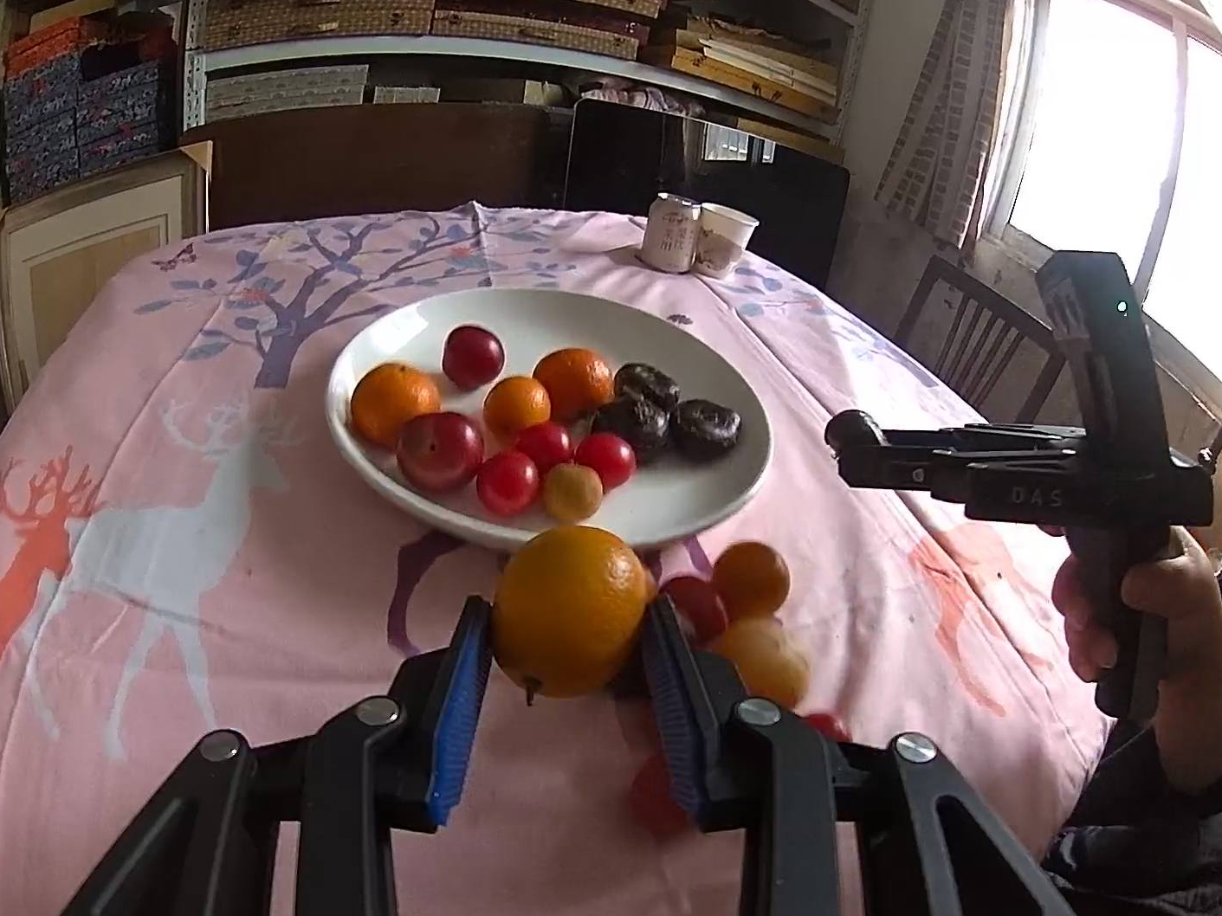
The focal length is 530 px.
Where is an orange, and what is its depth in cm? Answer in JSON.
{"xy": [568, 608], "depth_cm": 11.9}
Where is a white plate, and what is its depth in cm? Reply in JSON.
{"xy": [685, 500], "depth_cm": 27.9}
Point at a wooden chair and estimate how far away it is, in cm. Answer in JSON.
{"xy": [981, 338], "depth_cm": 78.7}
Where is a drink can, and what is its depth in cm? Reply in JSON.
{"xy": [674, 233], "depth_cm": 57.5}
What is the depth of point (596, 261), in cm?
58.9
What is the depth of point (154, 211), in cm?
80.8
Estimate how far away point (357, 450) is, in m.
0.23
